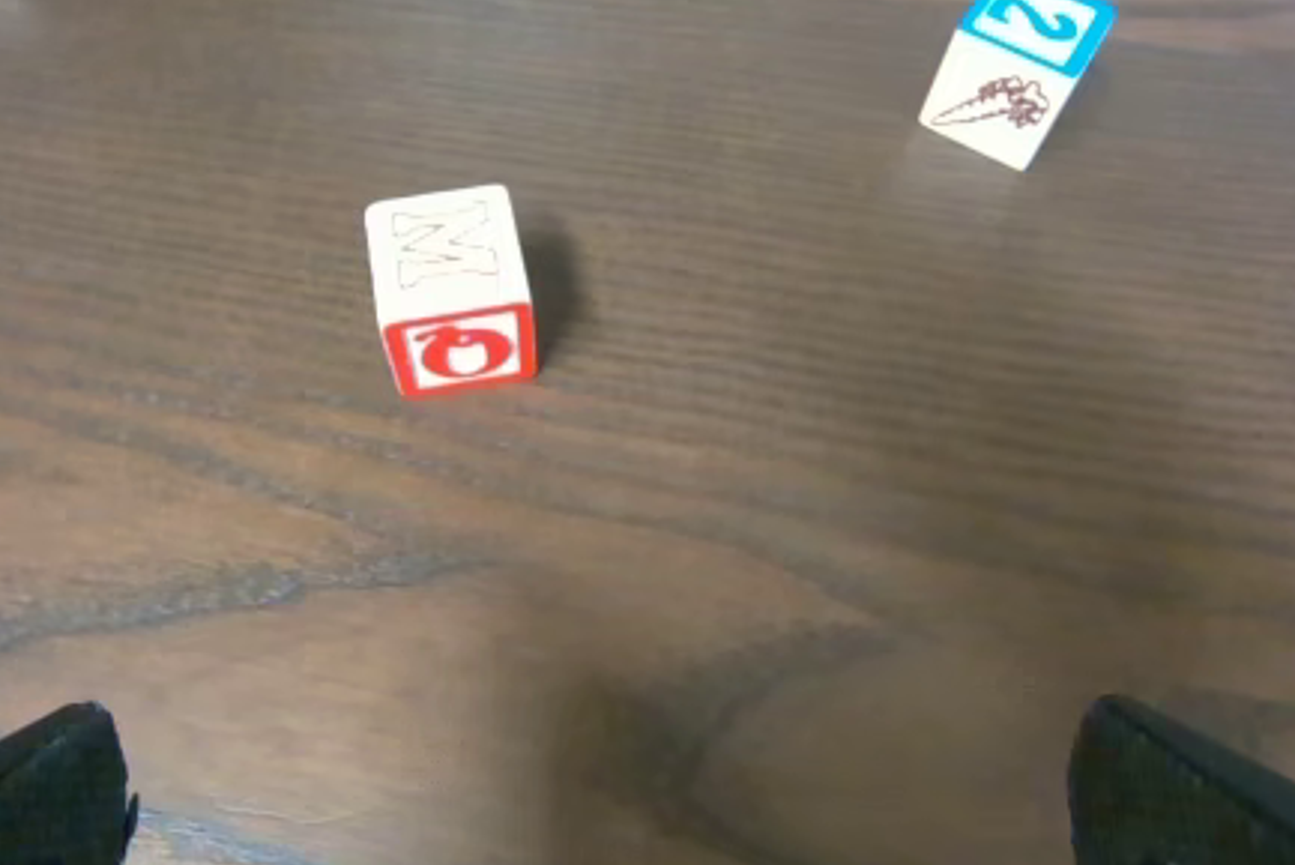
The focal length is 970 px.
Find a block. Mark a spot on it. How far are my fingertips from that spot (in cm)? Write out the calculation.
Where the fingertips would meet: at (581, 777), depth ~ 9.5 cm
Block: at (1033, 31), depth ~ 22.2 cm
Ahead = object depth - fingertip depth = 22.2 - 9.5 = 12.7 cm
Right of the fingertips ~ 10.4 cm
Down from the fingertips ~ -12.5 cm
Distance = sqrt(ahead**2 + right**2 + down**2) = sqrt(12.7**2 + 10.4**2 + (-12.5)**2) = 20.6 cm
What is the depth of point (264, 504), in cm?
20.0
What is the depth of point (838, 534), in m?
0.197
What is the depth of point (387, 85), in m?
0.255
